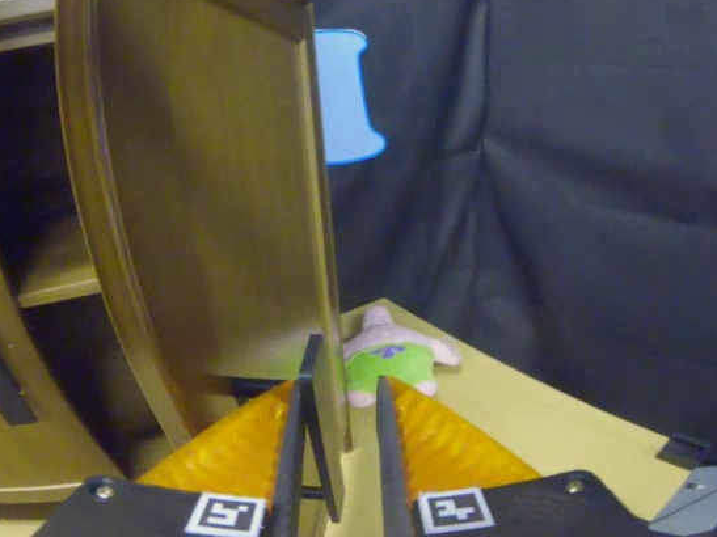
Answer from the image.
Prompt: Looking at this photo, what's the depth of pixel x=403, y=195?
Response: About 95.8 cm from the camera.

Prompt: Estimate the distance that separates pixel x=519, y=363 and pixel x=636, y=389.
Response: About 41.2 cm.

Prompt: In this picture, how far from the camera is pixel x=350, y=288?
Response: 96.8 cm or so.

